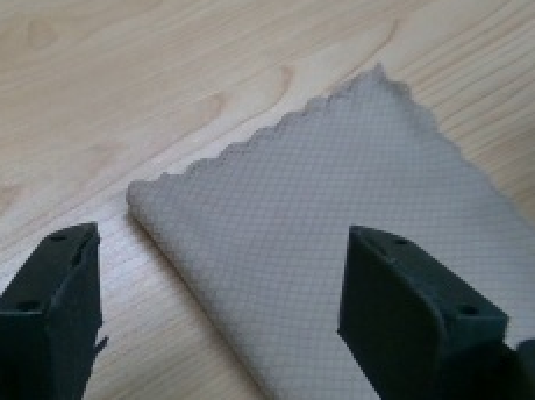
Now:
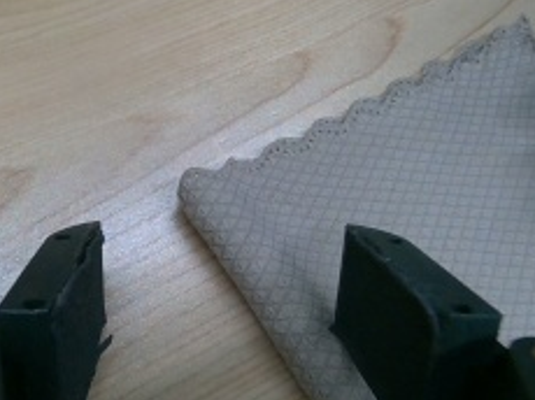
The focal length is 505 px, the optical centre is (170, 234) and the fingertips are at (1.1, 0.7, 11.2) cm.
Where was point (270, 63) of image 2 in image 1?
[195, 103]
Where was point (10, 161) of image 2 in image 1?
[3, 181]
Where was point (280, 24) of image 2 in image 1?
[202, 74]
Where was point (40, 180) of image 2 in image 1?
[26, 194]
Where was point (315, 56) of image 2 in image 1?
[228, 97]
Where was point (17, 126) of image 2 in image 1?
[7, 155]
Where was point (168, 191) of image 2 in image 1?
[120, 199]
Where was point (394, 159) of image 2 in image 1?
[288, 171]
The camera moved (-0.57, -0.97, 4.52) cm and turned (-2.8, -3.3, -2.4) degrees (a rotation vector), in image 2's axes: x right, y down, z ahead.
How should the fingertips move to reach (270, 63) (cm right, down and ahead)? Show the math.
Match in image 1: (195, 103)
Lens distortion: small
Corrected for the turn = (195, 103) rotated by (2.8, 3.3, 2.4) degrees = (231, 77)
Shift in x = 231 − 270 = -39 px
Pixels from centre = 231 − 170 = 61 px
Depth = (focal length × move right − pixels from centre × move ahead) ÷ shift = (505 × (-0.57) − 61 × 4.52) ÷ (-39) = (-287.85 − 275.72) ÷ (-39) = -563.57 ÷ (-39) = 14.5 cm
Right of the camera = (x − centre x) × depth ÷ focal length = (270 − 170) × 14.5 ÷ 505 = 2.9 cm
Down from the camera = (y − centre y) × depth ÷ focal length = (63 − 234) × 14.5 ÷ 505 = -4.9 cm
From the fingertips = (right, down, depth) − fingertips = (2.9, -4.9, 14.5) − (1.1, 0.7, 11.2) = (1.8, -5.6, 3.3) cm
Between the fingers? no
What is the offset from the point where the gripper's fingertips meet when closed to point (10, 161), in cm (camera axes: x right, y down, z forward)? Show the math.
Match in image 1: (3, 181)
Lens distortion: small
Corrected for the turn = (3, 181) rotated by (2.8, 3.3, 2.4) degrees = (37, 151)
Shift in x = 37 − 10 = 27 px
Pixels from centre = 37 − 170 = -133 px
Depth = (focal length × move right − pixels from centre × move ahead) ÷ shift = (505 × (-0.57) − (-133) × 4.52) ÷ 27 = (-287.85 − (-601.16)) ÷ 27 = 313.31 ÷ 27 = 11.6 cm
Right of the camera = (x − centre x) × depth ÷ focal length = (10 − 170) × 11.6 ÷ 505 = -3.7 cm
Down from the camera = (y − centre y) × depth ÷ focal length = (161 − 234) × 11.6 ÷ 505 = -1.7 cm
From the fingertips = (right, down, depth) − fingertips = (-3.7, -1.7, 11.6) − (1.1, 0.7, 11.2) = (-4.8, -2.4, 0.4) cm
Between the fingers? no
